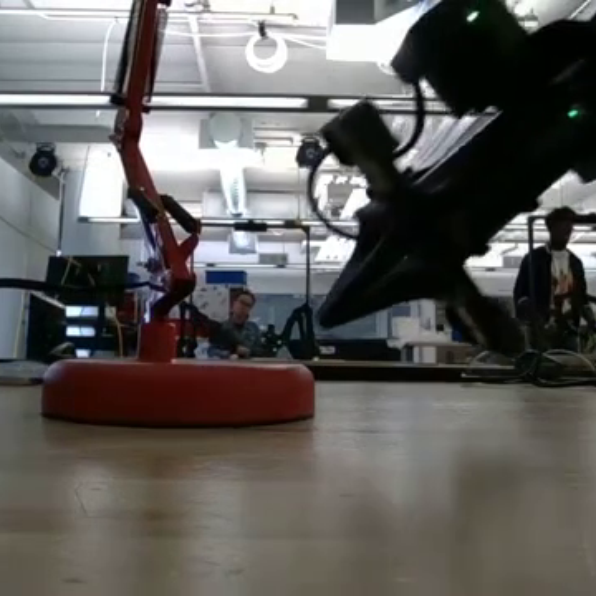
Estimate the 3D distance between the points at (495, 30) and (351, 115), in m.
0.116
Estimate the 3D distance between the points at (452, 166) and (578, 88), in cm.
10.7
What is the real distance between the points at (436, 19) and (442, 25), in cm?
0.6
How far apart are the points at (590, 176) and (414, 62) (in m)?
0.138
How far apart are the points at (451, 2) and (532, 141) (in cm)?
9.6
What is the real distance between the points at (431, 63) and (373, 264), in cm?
13.6
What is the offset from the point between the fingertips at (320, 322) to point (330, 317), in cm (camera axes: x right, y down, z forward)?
0.5, -0.3, -0.7
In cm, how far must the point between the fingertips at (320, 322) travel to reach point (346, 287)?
2.9
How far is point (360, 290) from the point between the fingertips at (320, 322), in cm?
3.2
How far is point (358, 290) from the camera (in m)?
0.319
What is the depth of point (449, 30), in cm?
32.4
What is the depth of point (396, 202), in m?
0.311
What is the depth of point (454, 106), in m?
0.345
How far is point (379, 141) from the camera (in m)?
0.294
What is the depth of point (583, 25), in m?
0.317
